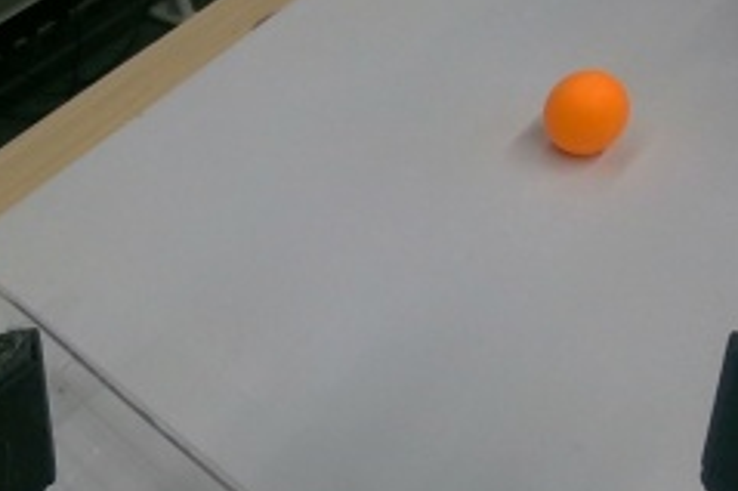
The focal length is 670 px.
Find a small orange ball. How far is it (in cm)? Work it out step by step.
Location: (588, 103)
Endpoints: (558, 84), (612, 138)
Size in pixels = √((612 - 558)² + (138 - 84)²) = 76 px
Actual size ≈ 3.8 cm
Depth = focal length × actual size / size in pixels = 670 × 3.8 / 76 = 33.5 cm
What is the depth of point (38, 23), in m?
2.05
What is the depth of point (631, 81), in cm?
38.4
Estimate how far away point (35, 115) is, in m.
1.77
